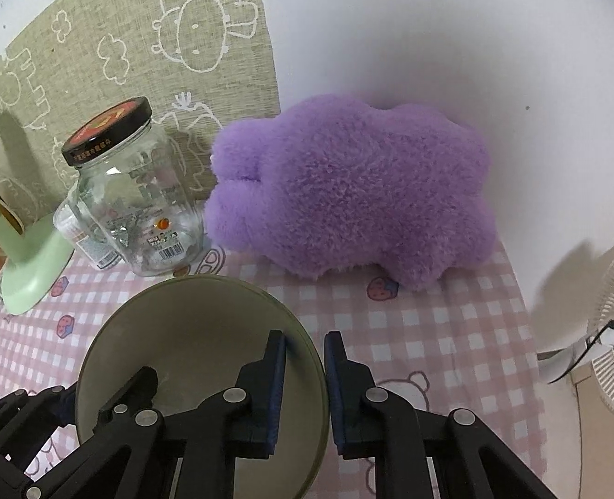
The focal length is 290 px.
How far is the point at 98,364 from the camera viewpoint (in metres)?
0.112

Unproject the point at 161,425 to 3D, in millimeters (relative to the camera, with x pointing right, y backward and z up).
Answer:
(-41, -61, -49)

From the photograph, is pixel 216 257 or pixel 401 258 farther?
pixel 216 257

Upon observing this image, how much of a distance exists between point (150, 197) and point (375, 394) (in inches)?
7.34

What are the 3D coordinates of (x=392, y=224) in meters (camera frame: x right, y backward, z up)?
(0.053, -0.173, 0.016)

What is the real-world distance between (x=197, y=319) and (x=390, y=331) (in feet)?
0.414

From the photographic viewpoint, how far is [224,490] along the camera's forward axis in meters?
0.042

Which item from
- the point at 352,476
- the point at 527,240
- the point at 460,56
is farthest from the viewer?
the point at 527,240

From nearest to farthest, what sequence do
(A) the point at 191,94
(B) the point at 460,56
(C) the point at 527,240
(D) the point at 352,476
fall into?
(D) the point at 352,476 → (B) the point at 460,56 → (A) the point at 191,94 → (C) the point at 527,240

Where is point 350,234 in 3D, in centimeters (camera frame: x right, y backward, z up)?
(2.7, -18.0, 1.0)

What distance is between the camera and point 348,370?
91 mm

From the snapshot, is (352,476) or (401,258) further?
(401,258)

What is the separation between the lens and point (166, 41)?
6.67 inches

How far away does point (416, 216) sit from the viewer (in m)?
0.168

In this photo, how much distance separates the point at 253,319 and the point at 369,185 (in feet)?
0.331

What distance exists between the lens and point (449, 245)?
175mm

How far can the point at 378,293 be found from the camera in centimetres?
20.5

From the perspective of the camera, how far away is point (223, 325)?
0.143 meters

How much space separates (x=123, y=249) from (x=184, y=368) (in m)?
0.116

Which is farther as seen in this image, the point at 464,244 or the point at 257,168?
the point at 257,168

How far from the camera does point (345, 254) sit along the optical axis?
0.627 feet

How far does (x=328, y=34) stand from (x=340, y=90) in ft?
0.161

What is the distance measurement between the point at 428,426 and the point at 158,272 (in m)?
0.237
